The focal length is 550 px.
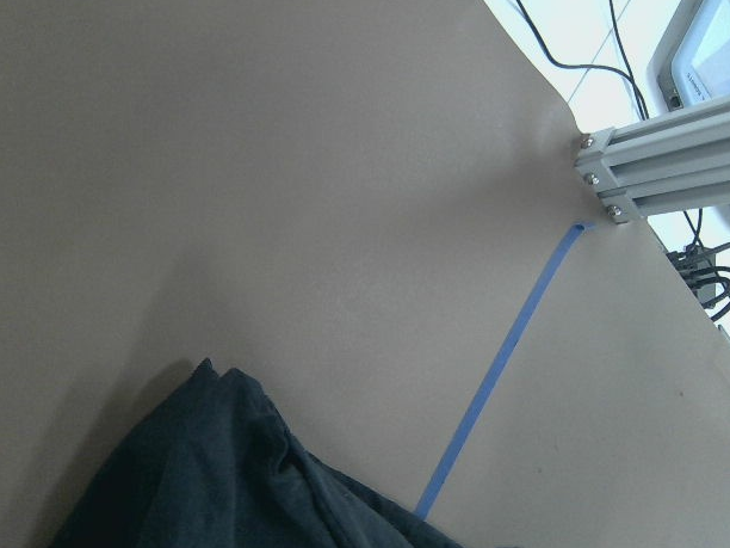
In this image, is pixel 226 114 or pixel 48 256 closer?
pixel 48 256

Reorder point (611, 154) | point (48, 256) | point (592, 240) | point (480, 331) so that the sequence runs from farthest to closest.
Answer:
point (592, 240) → point (611, 154) → point (480, 331) → point (48, 256)

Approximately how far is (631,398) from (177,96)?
380 mm

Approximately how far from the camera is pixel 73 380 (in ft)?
0.755

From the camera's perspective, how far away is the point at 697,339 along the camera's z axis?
0.477 metres

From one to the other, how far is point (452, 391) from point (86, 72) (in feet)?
0.832

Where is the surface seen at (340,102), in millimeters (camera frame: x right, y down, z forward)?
(-13, -95, 307)

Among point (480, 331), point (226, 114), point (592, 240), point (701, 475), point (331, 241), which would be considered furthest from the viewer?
point (701, 475)

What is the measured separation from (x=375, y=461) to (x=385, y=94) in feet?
0.680

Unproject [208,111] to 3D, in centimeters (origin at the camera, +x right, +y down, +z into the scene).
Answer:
(-7.6, -7.8, 26.7)

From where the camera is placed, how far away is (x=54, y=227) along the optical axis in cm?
23.0

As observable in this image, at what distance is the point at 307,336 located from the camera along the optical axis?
287 mm

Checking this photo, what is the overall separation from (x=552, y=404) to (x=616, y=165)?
16.9 centimetres

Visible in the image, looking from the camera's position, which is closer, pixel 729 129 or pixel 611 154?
pixel 729 129

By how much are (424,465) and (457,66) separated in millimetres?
245

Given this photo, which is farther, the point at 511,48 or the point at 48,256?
the point at 511,48

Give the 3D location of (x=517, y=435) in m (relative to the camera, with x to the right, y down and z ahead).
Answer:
(0.099, 0.105, 0.361)

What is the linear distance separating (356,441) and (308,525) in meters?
0.060

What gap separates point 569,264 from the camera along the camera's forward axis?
1.301 feet

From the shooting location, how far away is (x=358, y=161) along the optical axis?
0.310 m

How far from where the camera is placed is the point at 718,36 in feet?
2.243

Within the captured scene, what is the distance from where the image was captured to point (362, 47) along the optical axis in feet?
1.036

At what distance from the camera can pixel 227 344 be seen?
26.5cm
